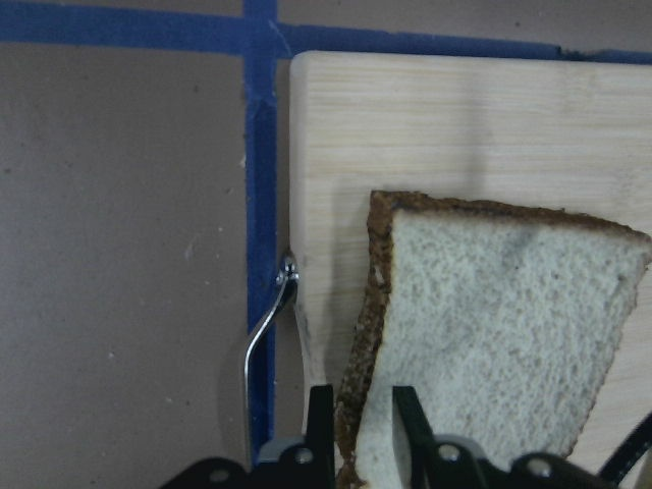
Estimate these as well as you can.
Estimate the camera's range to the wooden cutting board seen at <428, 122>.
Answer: 14.4 cm.
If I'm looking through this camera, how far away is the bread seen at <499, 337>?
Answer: 15.5 cm.
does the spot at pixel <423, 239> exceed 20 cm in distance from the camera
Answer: Nope.
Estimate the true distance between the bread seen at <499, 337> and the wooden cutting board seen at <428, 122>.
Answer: 7.3 cm.
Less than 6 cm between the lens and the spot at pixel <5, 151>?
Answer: Nope.
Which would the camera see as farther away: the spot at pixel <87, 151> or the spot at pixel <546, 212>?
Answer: The spot at pixel <546, 212>.
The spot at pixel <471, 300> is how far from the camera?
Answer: 14.8 cm.
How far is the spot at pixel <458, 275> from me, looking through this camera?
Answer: 14.5 cm.
